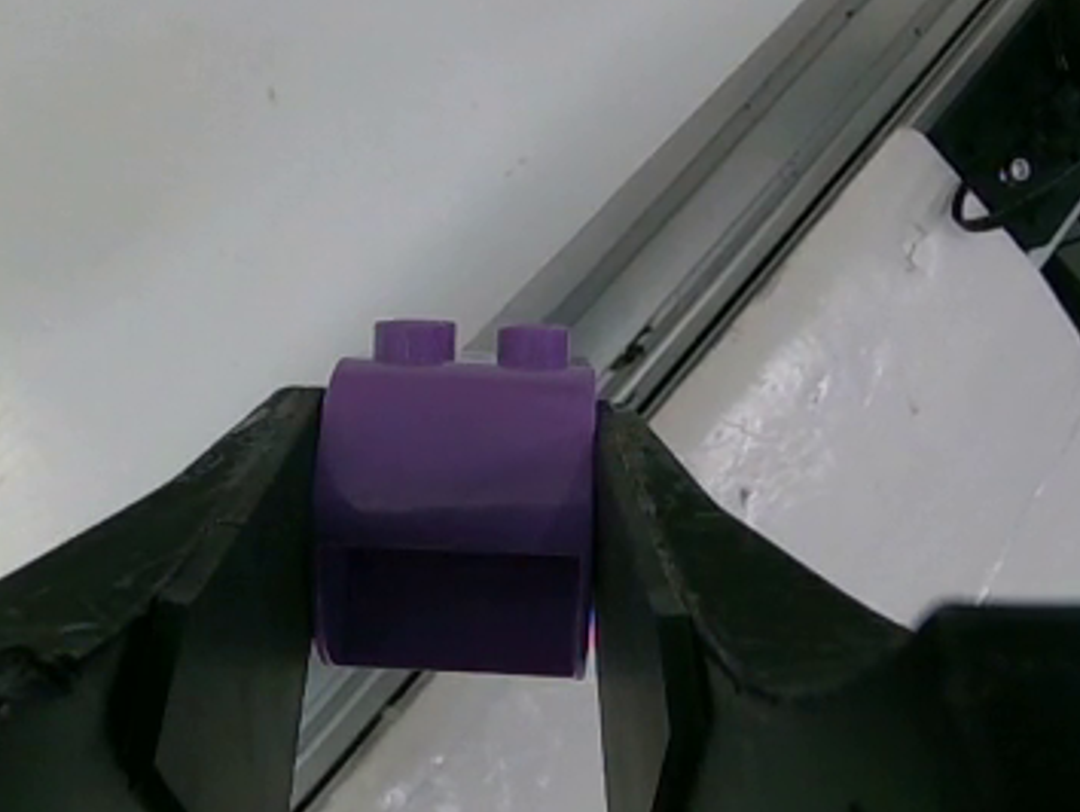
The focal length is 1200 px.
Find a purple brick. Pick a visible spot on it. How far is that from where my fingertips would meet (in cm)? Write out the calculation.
Where the fingertips would meet: pixel (454, 426), depth: about 14.9 cm
Purple brick: pixel (450, 505), depth: about 13.4 cm
Forward = object depth - fingertip depth = 13.4 - 14.9 = -1.5 cm
Right of the fingertips: about 0.0 cm
Down from the fingertips: about 0.7 cm
Straight-line distance = sqrt(forward^2 + right^2 + down^2) = sqrt((-1.5)^2 + 0.0^2 + 0.7^2) = 1.7 cm
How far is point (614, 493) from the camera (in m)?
0.114
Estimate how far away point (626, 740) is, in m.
0.096
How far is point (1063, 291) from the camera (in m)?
0.528
